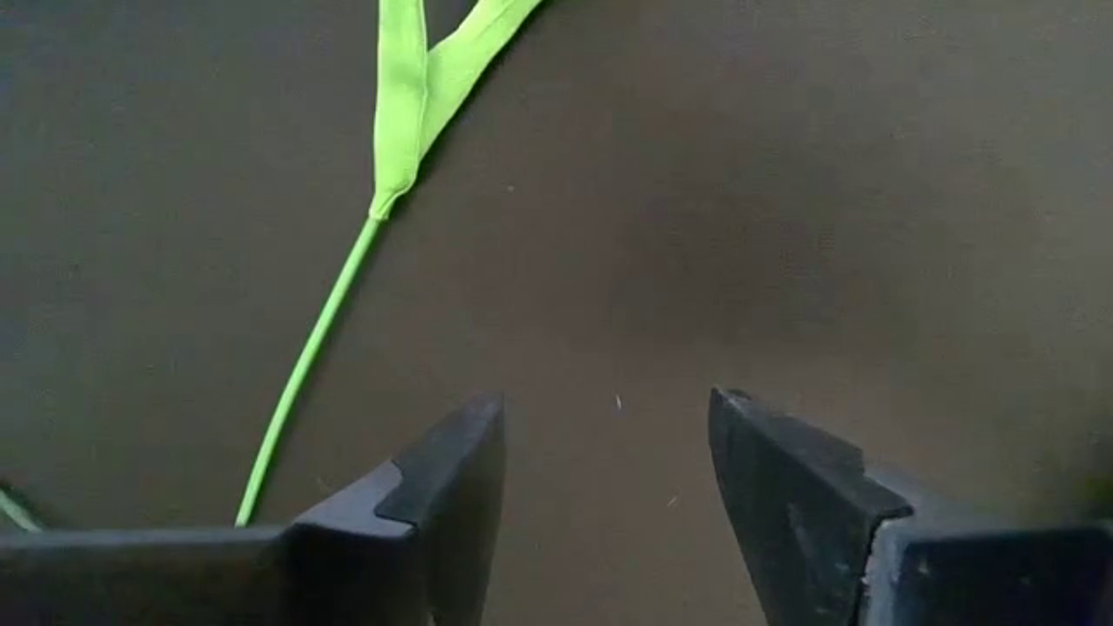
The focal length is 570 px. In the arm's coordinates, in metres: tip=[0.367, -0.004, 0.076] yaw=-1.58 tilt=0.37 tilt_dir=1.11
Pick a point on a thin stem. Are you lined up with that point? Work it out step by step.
Thin stem: pixel (303, 366)
Where the gripper would land: (682, 325)
Error right in the image ≈ -0.150 m
Error up in the image ≈ -0.027 m
Image right, in the arm's axes = (cos(yaw), sin(yaw)) = (cos(-1.58), sin(-1.58)) = (-0.009, -1.000)
Image up, in the arm's axes = (-sin(yaw), cos(yaw)) = (1.000, -0.009)
Move = error right × image right + error up × image up = -0.150 × (-0.009, -1.000) + (-0.027) × (1.000, -0.009) = (-0.026, 0.150) m
New position = tip + move = (0.367, -0.004) + (-0.026, 0.150) = (0.341, 0.146) m
Distance to move = √((-0.026)² + 0.150²) = 0.152 m
Lined up (within 0.02 m)? 0.152 ≥ 0.02, so no
